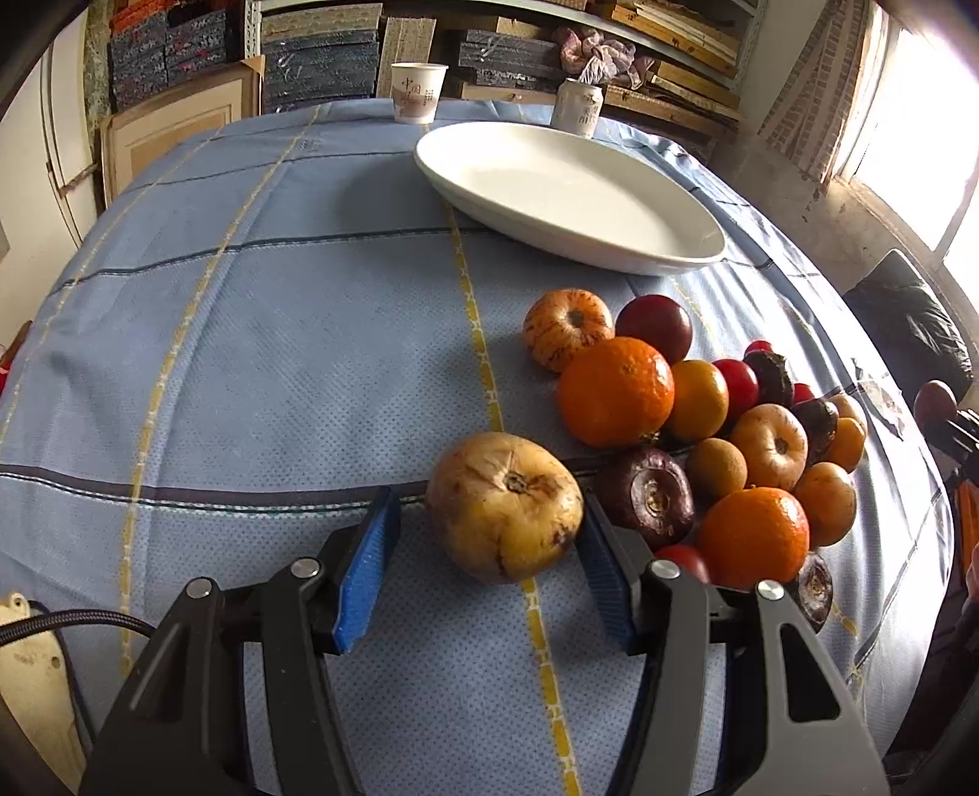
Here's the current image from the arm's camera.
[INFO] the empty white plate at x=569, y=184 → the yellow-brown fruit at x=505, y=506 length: 12.4 inches
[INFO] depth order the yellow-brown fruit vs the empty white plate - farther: the empty white plate
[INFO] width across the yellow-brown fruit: 1.6 inches
